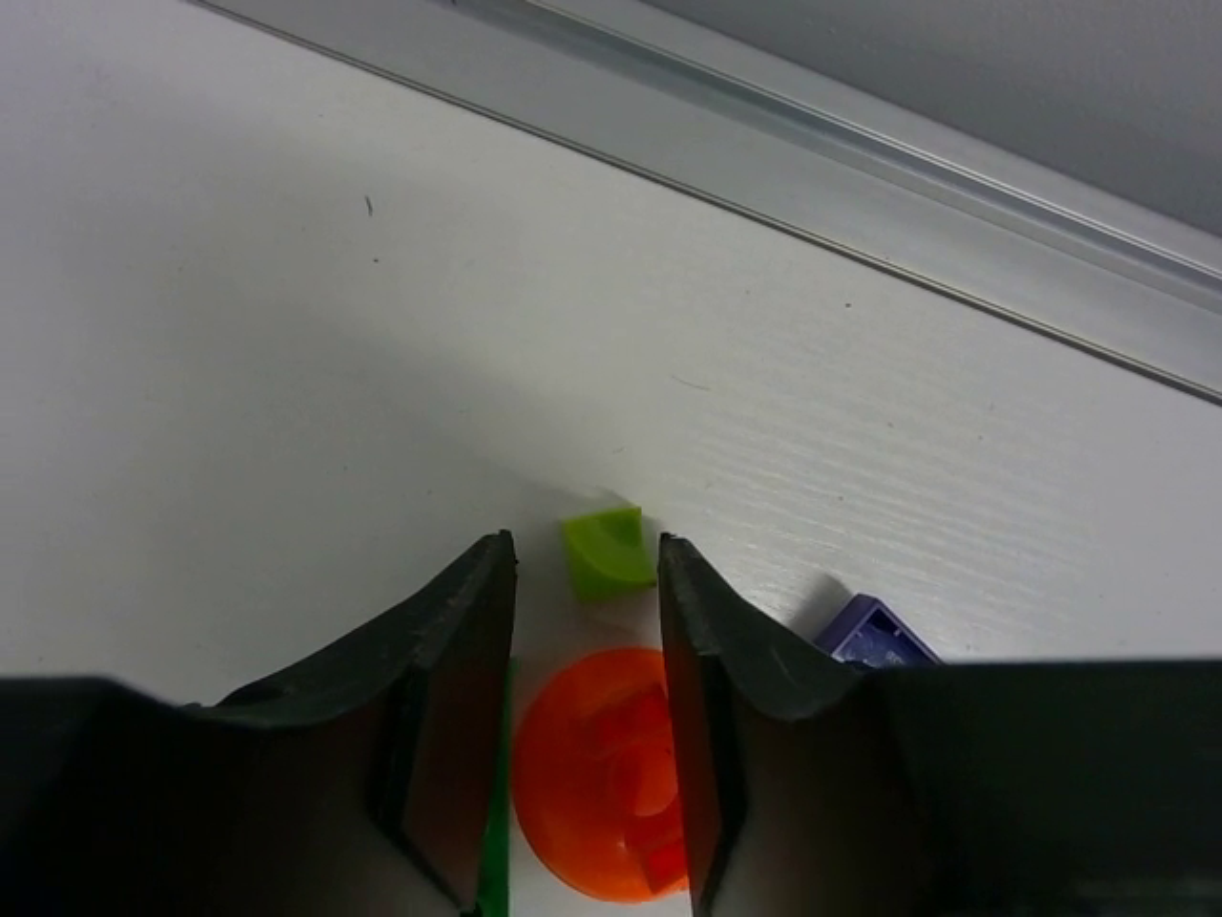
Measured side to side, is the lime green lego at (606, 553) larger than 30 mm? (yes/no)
No
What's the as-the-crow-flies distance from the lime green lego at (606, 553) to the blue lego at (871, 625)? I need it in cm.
5.7 cm
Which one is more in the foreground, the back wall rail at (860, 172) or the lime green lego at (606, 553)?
The lime green lego
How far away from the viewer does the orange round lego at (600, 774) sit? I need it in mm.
138 mm
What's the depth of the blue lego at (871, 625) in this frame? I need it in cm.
15.3 cm
